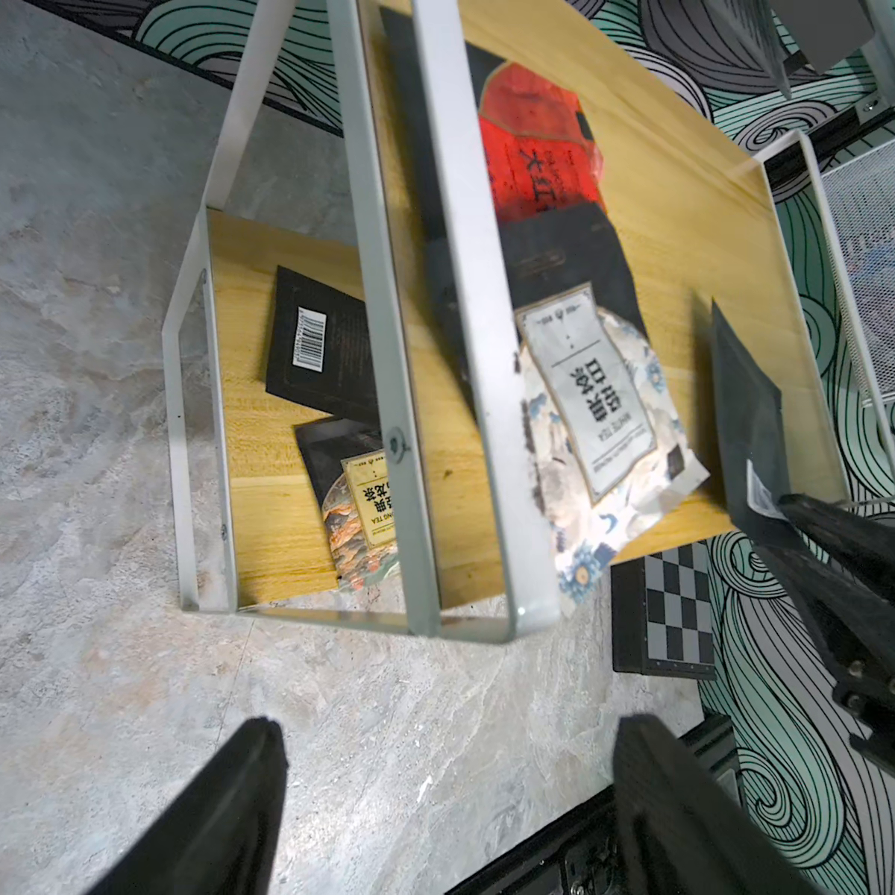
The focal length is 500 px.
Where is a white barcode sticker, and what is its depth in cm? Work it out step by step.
Pixel: (308, 352)
Edges: (307, 368), (312, 310)
Span in the image = √((312 − 307)² + (368 − 310)²) = 58 px
Actual span ≈ 3.4 cm
Distance = focal length × actual span / span in the image = 500 × 3.4 / 58 = 29.3 cm
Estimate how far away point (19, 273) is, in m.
0.346
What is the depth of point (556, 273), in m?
0.135
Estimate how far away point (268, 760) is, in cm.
8.7
